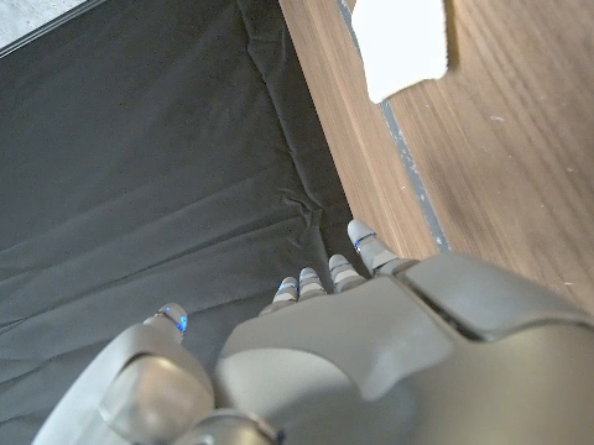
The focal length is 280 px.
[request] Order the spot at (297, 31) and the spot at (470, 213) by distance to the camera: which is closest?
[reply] Should be the spot at (470, 213).
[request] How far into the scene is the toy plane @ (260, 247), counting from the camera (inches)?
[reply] I can't answer that: there isn't a toy plane in the photo.
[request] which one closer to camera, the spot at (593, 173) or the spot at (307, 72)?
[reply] Pretty sure it's the spot at (593, 173).
